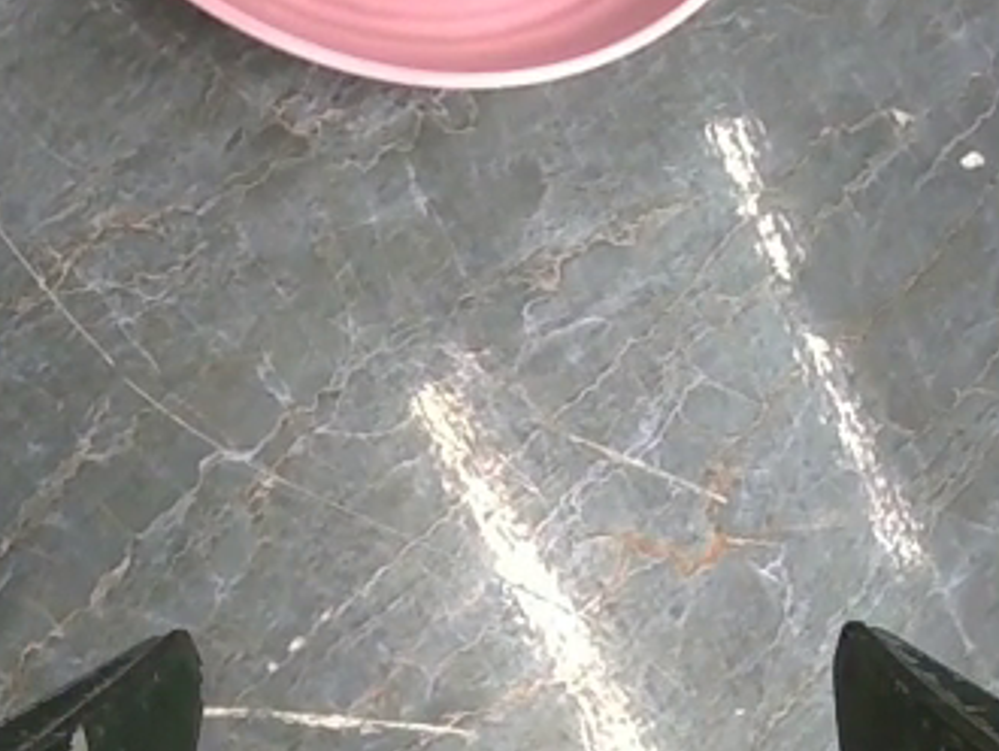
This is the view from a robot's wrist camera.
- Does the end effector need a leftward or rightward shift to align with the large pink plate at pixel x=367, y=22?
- Left, judging by the image.
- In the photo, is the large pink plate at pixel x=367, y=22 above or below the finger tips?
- In the photo, the large pink plate at pixel x=367, y=22 is above the finger tips.
